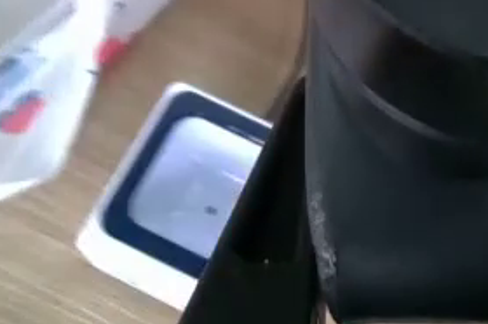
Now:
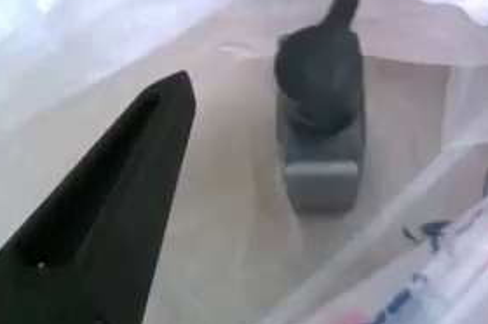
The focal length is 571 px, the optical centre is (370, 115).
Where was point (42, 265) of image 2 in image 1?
on the gripper
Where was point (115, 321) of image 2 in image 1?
on the gripper
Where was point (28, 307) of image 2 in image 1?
on the gripper
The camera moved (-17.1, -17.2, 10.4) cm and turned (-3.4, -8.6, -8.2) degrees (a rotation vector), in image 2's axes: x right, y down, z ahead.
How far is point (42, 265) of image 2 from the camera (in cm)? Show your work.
Match in image 1: it moves with the camera, so can't triangulate
Depth by eye ≈ 7.4 cm
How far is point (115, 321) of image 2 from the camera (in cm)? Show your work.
Match in image 1: it moves with the camera, so can't triangulate
Depth by eye ≈ 8.2 cm
